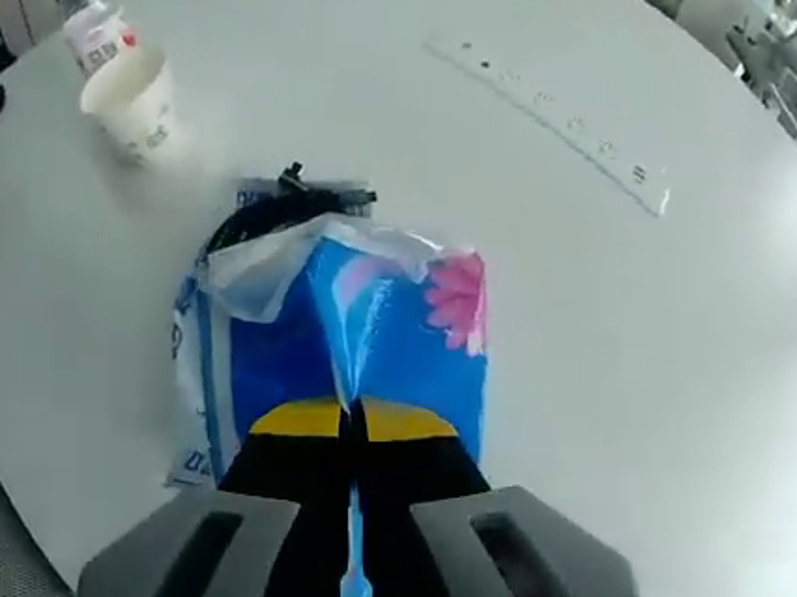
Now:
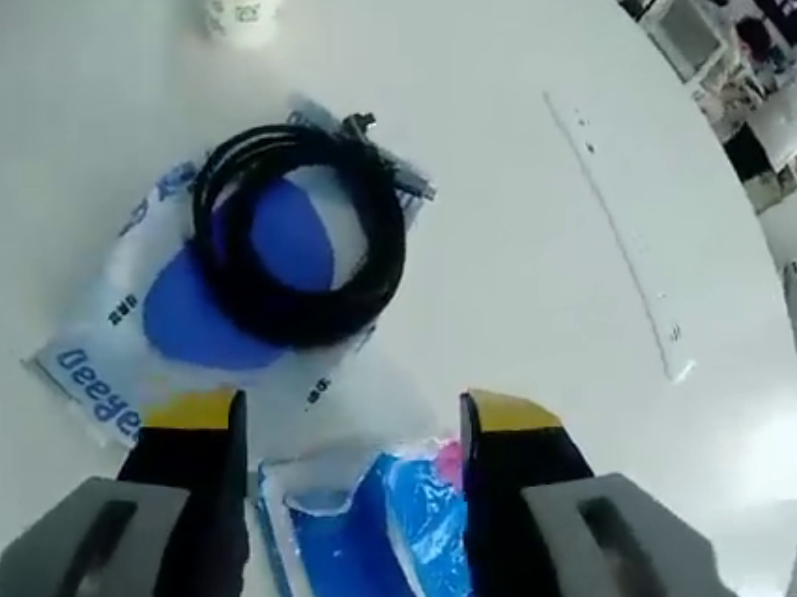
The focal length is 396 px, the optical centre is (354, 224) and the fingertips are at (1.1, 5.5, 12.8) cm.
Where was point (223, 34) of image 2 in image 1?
[146, 160]
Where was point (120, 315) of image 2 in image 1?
[206, 409]
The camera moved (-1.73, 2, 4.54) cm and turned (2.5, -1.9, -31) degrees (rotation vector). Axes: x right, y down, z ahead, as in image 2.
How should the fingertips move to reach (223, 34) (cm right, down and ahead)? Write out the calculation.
Match in image 1: (146, 160)
Lens distortion: too large to triangulate
Estimated depth ≈ 24.5 cm
Right of the camera ≈ -9.2 cm
Down from the camera ≈ -13.4 cm
From the fingertips = (right, down, depth) − fingertips = (-9.2, -13.4, 24.5) − (1.1, 5.5, 12.8) = (-10.3, -18.9, 11.7) cm
Would closing now pinch that exact spot? no
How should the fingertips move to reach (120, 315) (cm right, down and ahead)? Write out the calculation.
Match in image 1: (206, 409)
Lens distortion: too large to triangulate
Estimated depth ≈ 15.9 cm
Right of the camera ≈ -11.0 cm
Down from the camera ≈ 4.3 cm
From the fingertips = (right, down, depth) − fingertips = (-11.0, 4.3, 15.9) − (1.1, 5.5, 12.8) = (-12.1, -1.2, 3.1) cm
Would closing now pinch that exact spot? no
